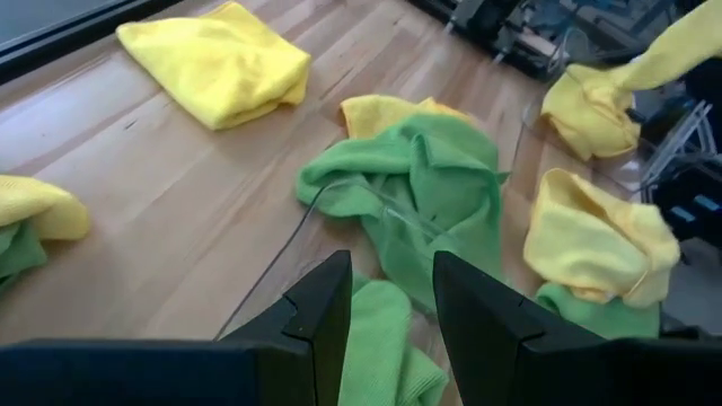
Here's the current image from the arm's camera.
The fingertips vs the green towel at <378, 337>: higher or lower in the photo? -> higher
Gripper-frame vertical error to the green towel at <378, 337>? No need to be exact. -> 12cm down
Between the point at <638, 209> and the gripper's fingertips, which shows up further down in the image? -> the gripper's fingertips
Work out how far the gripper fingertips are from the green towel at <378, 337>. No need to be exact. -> 17cm
